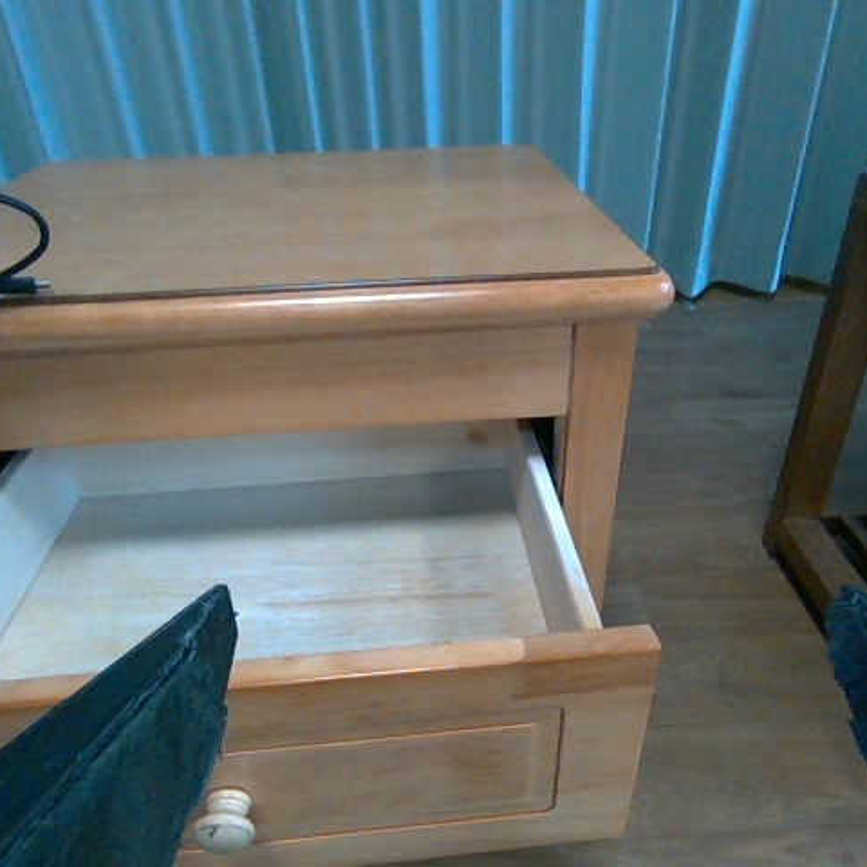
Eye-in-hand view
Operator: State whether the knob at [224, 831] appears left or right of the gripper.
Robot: Left
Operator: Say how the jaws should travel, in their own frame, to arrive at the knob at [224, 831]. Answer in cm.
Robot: Left by 10.5 centimetres, down by 21.5 centimetres, forward by 9.7 centimetres
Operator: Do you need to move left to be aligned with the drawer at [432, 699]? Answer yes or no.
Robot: Yes
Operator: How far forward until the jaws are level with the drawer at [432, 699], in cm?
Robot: 12.4 centimetres
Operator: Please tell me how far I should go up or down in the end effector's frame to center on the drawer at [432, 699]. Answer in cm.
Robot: Down by 16.7 centimetres
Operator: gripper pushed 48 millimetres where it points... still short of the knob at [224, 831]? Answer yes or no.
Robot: Yes
